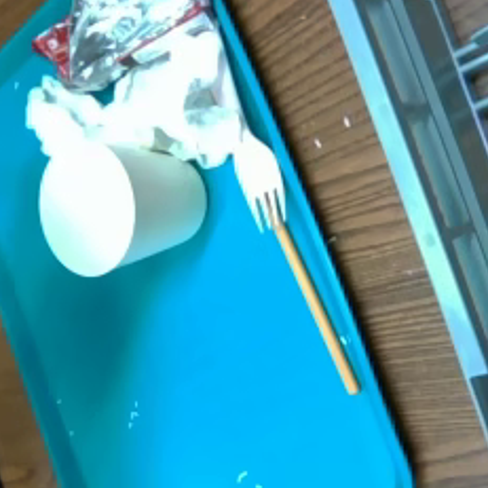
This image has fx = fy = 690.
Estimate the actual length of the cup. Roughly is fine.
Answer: Looks like 10 centimeters.
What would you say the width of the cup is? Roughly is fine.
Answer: It's about 6 centimeters across.
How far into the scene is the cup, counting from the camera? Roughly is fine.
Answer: 37 centimeters or so.
